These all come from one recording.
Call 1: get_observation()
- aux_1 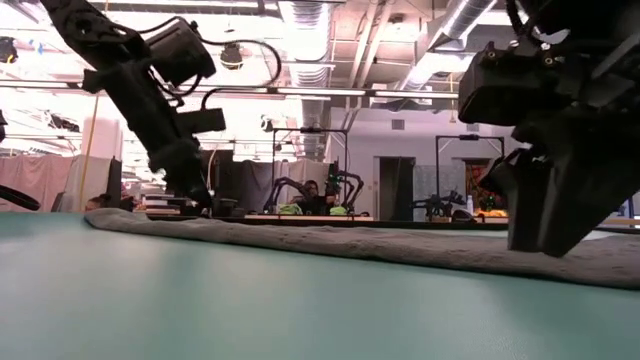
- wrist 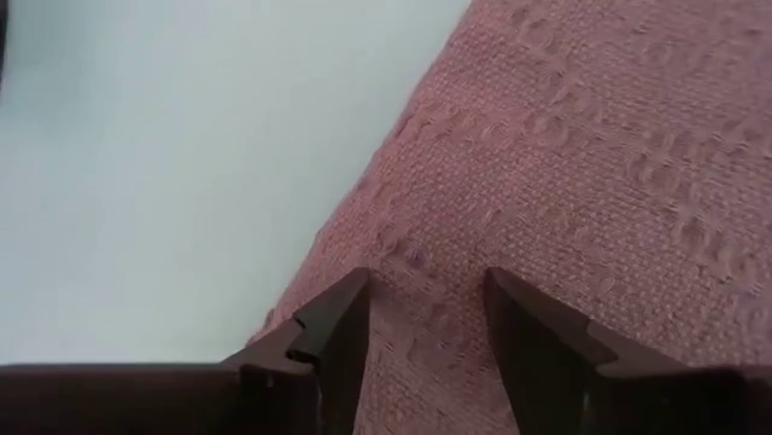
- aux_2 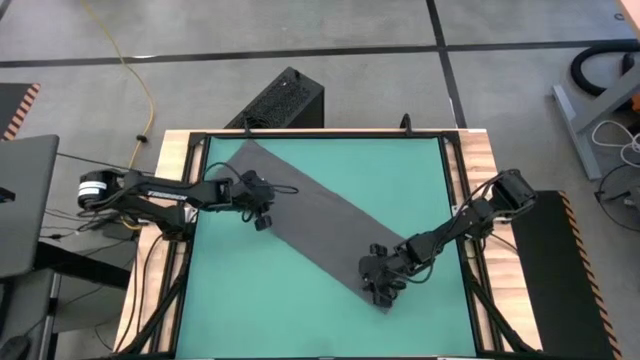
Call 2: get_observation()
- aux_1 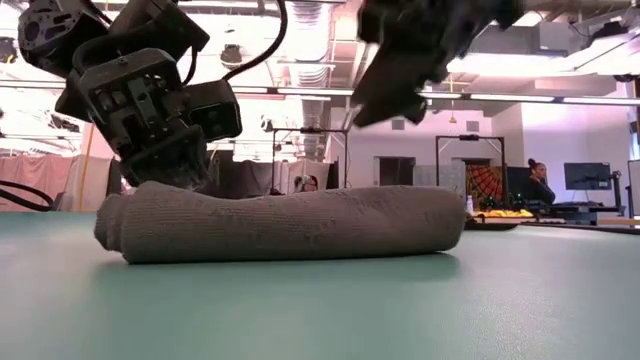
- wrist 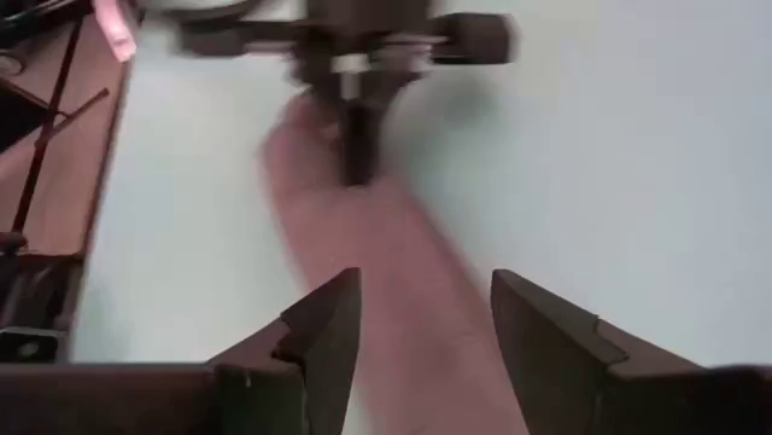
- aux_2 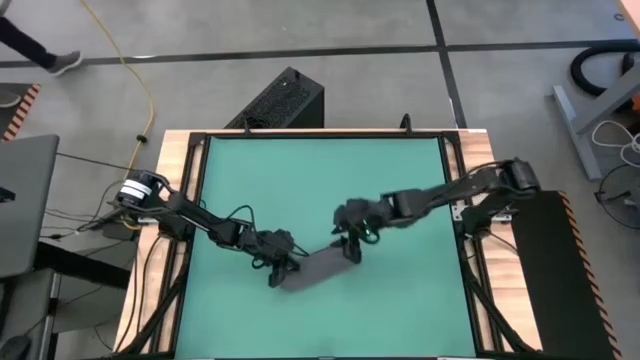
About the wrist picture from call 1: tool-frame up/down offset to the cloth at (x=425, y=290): Down 0.5 centimeters
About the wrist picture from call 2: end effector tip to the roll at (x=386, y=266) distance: 13.1 centimeters
